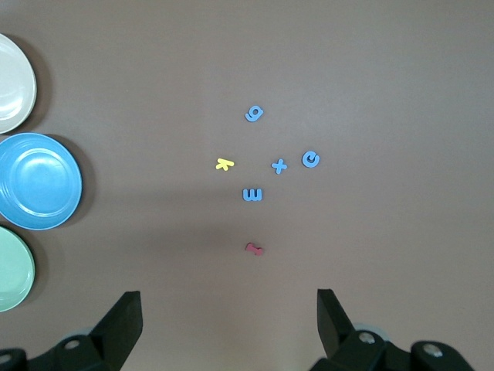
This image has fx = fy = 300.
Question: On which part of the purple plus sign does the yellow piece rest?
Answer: The plus sign is blue, and nothing rests on it.

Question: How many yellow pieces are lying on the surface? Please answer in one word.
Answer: One

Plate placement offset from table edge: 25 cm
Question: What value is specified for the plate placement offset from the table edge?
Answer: 25 cm

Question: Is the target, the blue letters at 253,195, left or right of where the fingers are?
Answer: right

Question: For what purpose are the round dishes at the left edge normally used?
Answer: Serving or holding food.

